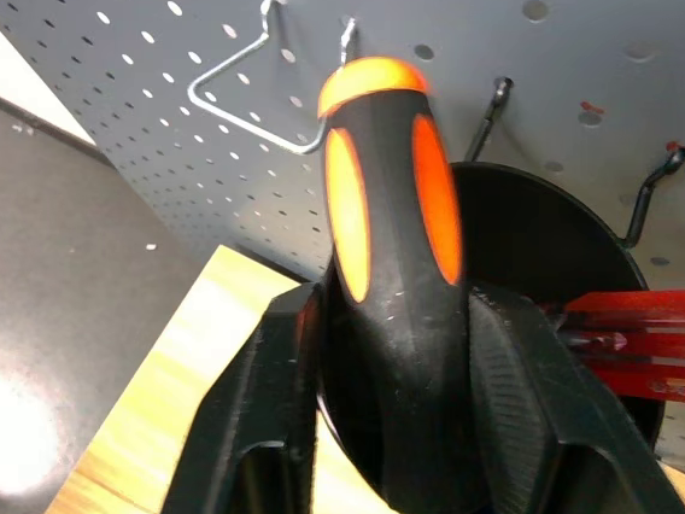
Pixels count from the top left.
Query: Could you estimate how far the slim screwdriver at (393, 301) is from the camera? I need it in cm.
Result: 8.9 cm
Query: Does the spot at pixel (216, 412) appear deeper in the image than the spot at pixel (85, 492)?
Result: nope
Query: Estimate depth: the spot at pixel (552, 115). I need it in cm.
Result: 15.4 cm
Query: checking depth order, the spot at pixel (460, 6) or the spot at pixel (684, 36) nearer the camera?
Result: the spot at pixel (684, 36)
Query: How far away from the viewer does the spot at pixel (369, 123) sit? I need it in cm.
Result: 9.6 cm
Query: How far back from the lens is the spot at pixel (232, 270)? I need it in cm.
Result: 42.4 cm
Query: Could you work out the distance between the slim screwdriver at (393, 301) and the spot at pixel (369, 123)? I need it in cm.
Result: 3.6 cm
